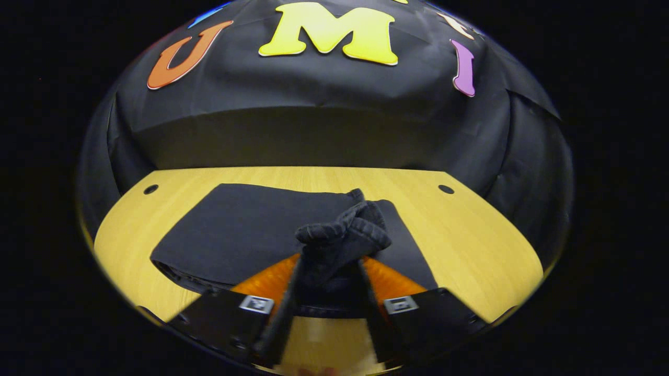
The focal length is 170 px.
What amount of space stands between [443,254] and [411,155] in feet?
1.166

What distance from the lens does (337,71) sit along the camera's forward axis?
0.285m

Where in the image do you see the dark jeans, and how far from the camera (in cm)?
[251,230], 20.2 cm

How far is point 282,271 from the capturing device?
0.336ft

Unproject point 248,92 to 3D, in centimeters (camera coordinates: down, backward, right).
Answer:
(-25.2, -28.1, -19.1)

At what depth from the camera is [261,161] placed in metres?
0.407

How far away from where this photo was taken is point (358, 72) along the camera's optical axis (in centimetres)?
28.7

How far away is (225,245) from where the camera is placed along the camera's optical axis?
16.6 cm

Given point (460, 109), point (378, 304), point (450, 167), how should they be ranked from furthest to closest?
point (450, 167), point (460, 109), point (378, 304)

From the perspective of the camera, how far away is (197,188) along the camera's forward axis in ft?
0.952

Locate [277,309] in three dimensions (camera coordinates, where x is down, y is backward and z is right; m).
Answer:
(0.065, -0.058, -0.026)

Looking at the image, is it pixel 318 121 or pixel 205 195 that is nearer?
pixel 205 195

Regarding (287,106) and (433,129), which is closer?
(287,106)

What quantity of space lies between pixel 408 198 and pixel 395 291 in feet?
0.973

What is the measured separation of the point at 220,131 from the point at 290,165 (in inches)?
8.55

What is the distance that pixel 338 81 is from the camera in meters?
0.299

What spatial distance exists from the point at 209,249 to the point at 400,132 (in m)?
0.492

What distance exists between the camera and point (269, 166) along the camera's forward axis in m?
0.421
